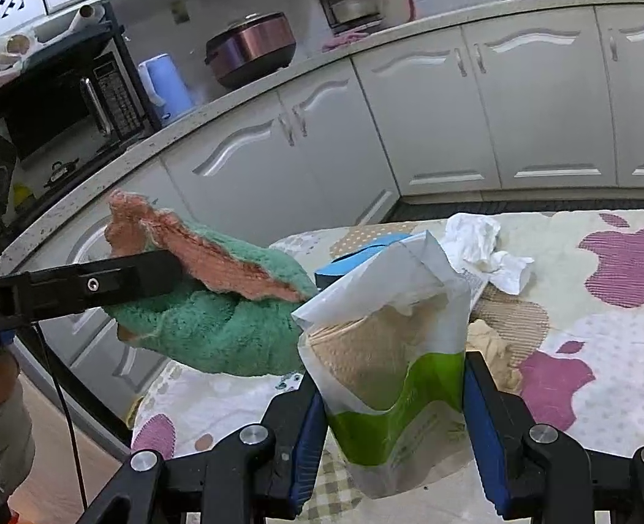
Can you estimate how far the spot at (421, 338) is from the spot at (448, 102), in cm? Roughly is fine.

About 133 cm, straight-line.

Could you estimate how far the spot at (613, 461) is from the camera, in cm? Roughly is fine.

About 5 cm from the camera.

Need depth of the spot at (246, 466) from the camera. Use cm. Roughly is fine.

It's about 7 cm away.

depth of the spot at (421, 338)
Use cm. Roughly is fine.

Estimated at 10 cm.

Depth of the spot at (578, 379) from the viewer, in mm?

The camera is 205 mm from the spot at (578, 379).

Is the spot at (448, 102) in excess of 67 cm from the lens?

Yes.

